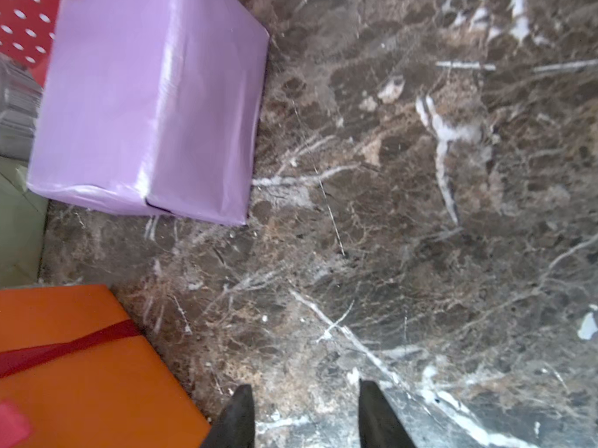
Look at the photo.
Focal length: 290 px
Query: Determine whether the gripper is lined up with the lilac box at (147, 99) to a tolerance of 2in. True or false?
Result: False
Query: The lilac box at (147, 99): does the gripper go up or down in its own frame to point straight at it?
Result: Shift up.
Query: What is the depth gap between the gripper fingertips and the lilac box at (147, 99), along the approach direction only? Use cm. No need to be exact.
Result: Close to 10cm.
